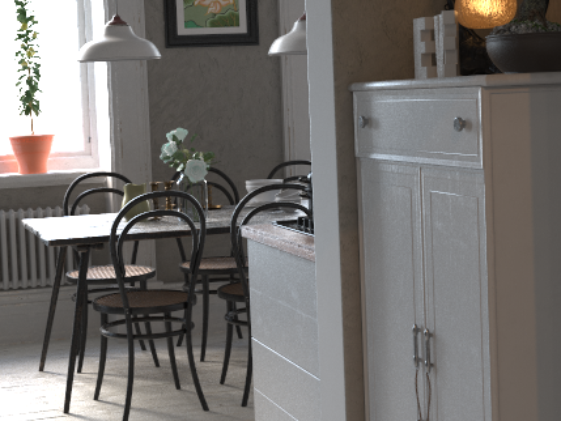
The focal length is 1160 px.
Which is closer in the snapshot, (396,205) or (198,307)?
(396,205)

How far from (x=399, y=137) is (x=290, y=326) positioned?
984 millimetres

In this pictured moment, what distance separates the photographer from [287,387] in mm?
3445

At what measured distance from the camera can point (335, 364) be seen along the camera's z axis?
2.91 m

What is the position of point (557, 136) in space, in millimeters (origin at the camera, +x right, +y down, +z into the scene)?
(526, -142, 2247)

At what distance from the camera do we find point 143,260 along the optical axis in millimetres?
6096

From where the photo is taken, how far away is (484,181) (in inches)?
87.0

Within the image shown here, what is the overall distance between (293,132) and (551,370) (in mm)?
4116

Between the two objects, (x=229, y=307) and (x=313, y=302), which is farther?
(x=229, y=307)

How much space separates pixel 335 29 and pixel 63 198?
3657 mm

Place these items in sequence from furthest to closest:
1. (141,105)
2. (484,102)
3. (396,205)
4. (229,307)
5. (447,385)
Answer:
1. (141,105)
2. (229,307)
3. (396,205)
4. (447,385)
5. (484,102)

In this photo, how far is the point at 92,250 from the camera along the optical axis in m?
6.25

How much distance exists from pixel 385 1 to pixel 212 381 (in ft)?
9.13

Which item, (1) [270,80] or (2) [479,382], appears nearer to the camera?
(2) [479,382]

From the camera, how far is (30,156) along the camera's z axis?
19.8ft

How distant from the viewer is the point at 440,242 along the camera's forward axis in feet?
7.94

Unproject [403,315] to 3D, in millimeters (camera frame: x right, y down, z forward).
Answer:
(272, 233, 2619)

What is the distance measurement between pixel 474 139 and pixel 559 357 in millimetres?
452

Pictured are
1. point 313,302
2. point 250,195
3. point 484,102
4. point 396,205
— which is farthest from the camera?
point 250,195

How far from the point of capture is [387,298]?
8.83 feet

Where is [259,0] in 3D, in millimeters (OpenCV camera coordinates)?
(-113, -1132, 6217)

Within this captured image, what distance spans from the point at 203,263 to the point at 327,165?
3.02 metres

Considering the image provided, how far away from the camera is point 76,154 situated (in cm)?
635
